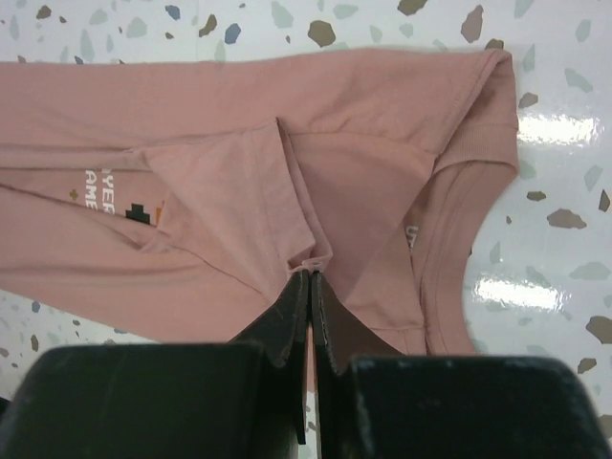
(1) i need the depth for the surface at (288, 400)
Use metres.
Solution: 0.049 m
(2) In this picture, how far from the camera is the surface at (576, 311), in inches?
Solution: 9.3 in
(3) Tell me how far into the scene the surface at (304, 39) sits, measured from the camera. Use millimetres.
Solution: 264 mm
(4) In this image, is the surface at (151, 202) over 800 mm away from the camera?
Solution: no
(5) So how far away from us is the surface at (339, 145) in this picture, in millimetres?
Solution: 257 mm
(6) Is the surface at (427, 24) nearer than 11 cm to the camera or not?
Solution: no
